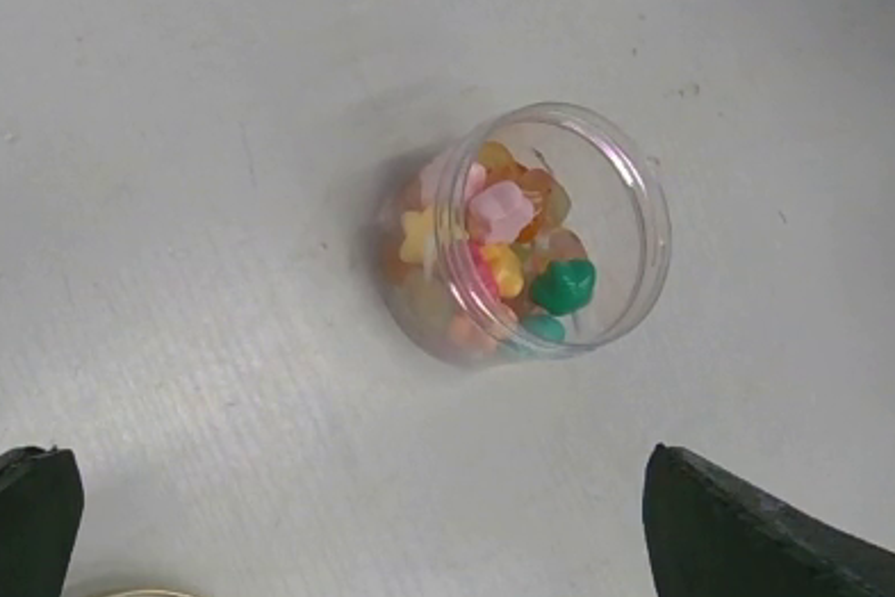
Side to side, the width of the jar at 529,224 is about 97 mm.
